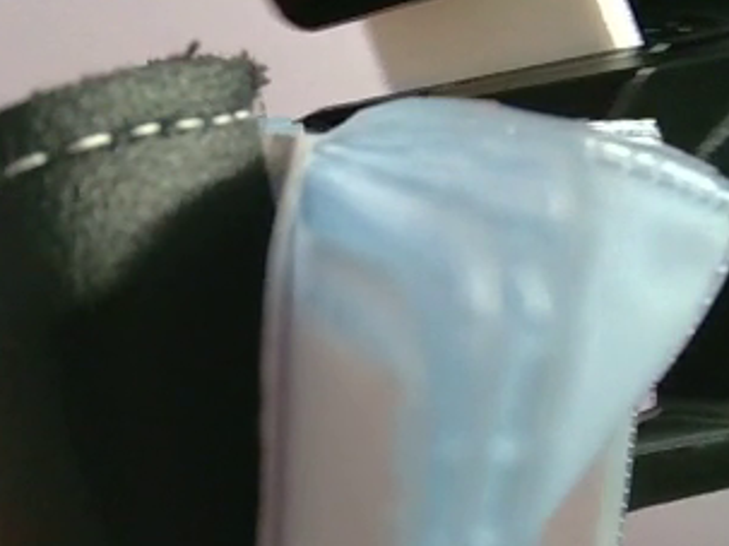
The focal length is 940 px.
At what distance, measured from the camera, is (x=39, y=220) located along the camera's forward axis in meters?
0.056

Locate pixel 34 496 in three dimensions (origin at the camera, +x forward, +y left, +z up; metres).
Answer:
(0.058, 0.021, -0.015)

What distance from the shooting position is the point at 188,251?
0.061m

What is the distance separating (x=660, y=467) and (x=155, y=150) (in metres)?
0.107

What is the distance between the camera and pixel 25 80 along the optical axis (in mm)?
797

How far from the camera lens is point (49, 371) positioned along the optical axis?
2.25 inches

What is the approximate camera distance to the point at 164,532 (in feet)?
0.199

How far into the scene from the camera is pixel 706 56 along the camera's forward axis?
0.150 m

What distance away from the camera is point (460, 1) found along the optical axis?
0.590ft

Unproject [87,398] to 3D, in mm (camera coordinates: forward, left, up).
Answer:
(58, 17, -8)

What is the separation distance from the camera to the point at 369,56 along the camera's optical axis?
29.44 inches

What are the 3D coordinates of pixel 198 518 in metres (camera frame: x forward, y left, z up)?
(0.062, 0.011, -0.017)

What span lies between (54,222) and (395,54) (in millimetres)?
142

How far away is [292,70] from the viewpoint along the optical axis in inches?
29.90
